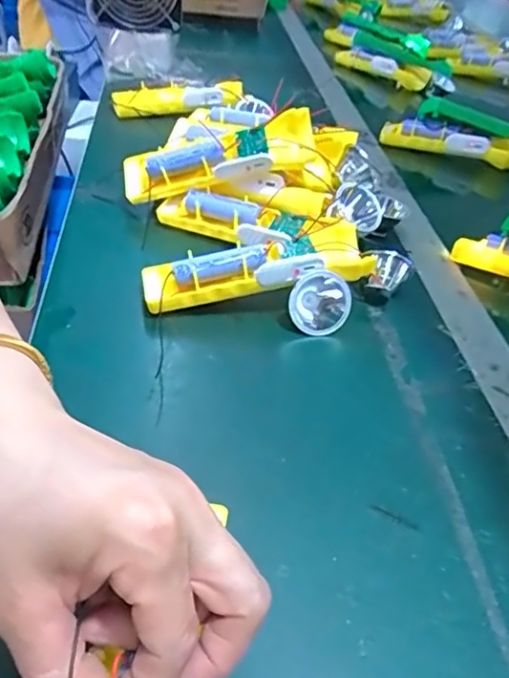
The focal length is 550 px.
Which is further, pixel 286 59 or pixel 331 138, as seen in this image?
pixel 286 59

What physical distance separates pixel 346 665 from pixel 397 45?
1.03m

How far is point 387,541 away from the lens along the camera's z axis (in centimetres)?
27.4

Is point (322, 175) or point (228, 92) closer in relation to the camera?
point (322, 175)

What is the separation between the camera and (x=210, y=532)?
0.18m

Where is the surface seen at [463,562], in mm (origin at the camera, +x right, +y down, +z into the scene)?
(106, 113, 270)

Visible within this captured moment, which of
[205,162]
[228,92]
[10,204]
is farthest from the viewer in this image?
[228,92]

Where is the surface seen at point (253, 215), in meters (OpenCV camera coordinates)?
(-0.001, -0.098, 0.464)

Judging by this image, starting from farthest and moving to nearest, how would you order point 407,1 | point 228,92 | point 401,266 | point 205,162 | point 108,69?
point 407,1 > point 108,69 > point 228,92 > point 205,162 > point 401,266

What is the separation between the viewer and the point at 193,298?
39.5cm

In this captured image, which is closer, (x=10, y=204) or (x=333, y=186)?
(x=333, y=186)

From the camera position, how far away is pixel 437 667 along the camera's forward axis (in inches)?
8.94

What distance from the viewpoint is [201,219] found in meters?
0.48

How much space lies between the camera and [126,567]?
0.514ft

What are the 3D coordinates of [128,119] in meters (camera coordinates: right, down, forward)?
(-0.145, -0.248, 0.670)

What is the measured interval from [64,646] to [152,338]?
0.24 metres

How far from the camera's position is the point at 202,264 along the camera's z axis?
1.305 ft

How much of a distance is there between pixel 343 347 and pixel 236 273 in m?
0.09

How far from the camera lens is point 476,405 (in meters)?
0.36

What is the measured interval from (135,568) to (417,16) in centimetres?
138.0

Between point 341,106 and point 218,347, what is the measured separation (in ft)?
1.86

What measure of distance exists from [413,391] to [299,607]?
175mm

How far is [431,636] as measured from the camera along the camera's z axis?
9.38 inches
